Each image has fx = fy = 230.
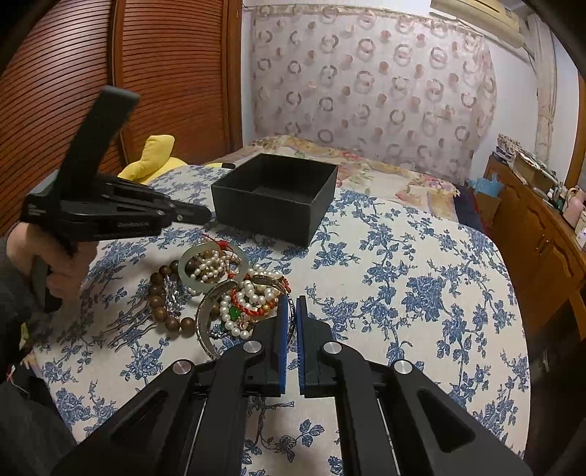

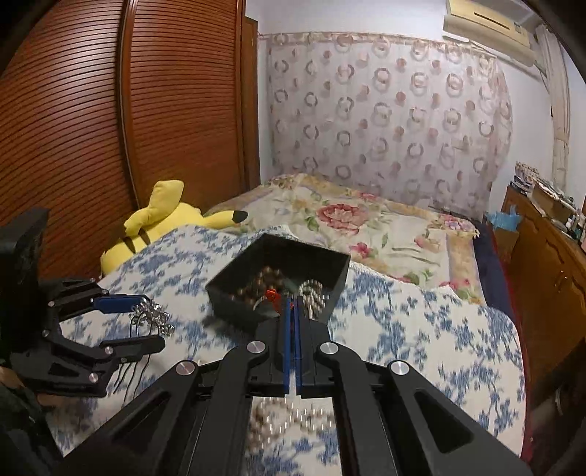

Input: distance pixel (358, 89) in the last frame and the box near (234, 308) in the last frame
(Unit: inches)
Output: About 79.9 inches
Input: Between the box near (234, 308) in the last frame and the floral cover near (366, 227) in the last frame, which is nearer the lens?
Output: The box
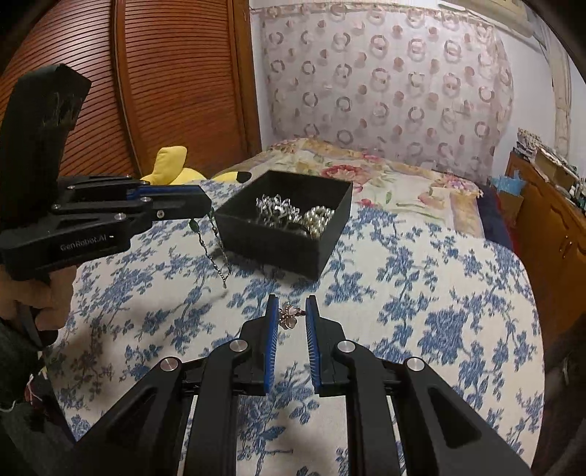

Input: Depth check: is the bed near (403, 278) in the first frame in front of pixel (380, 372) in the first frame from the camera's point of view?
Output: No
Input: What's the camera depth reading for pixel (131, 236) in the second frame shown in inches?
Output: About 22.1 inches
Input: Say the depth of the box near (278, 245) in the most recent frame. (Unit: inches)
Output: About 8.9 inches
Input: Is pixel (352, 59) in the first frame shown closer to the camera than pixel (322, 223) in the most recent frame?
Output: No
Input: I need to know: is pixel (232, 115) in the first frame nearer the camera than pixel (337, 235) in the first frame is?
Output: No
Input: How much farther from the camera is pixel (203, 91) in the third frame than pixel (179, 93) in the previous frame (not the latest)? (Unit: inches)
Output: 5.3 inches
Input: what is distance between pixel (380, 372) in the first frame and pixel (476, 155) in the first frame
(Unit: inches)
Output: About 90.1 inches
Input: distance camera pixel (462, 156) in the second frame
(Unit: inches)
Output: About 54.2 inches
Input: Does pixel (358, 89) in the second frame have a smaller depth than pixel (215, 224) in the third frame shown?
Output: No
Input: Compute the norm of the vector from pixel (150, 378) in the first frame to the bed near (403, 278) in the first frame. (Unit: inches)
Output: About 10.4 inches
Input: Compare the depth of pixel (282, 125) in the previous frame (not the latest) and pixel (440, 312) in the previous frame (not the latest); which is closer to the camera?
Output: Pixel (440, 312) in the previous frame (not the latest)
